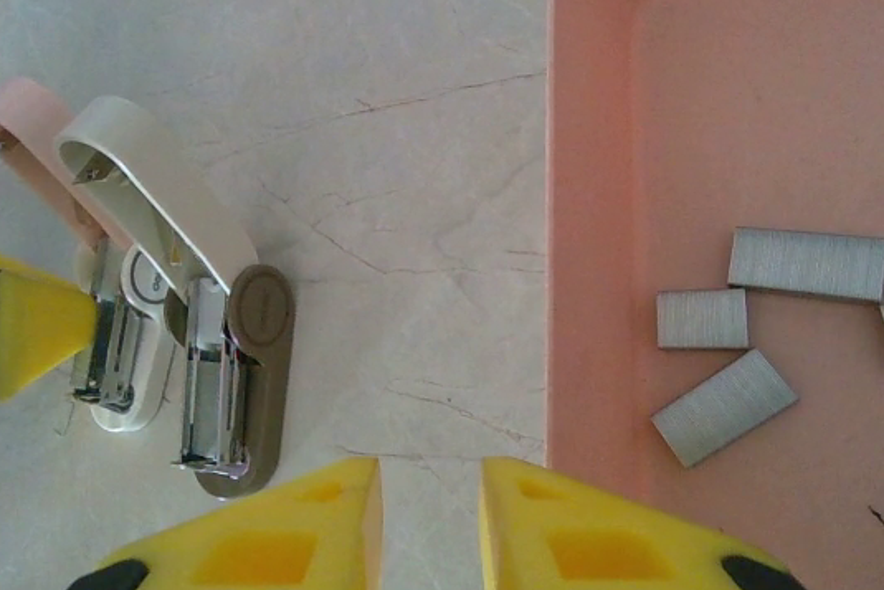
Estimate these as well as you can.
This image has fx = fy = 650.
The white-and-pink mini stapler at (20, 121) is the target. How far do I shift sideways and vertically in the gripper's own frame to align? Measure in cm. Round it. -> 10 cm to the left, then 3 cm up
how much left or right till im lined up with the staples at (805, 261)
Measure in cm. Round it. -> 8 cm to the right
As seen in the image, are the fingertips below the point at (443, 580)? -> no
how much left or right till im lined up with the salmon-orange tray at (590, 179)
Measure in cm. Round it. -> 3 cm to the right
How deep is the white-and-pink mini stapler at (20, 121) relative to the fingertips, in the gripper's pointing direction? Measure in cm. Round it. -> approximately 9 cm
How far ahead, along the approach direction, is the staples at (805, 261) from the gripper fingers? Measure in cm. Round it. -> approximately 5 cm
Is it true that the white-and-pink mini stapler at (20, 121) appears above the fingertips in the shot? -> yes
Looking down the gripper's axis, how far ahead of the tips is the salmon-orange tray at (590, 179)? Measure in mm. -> approximately 54 mm
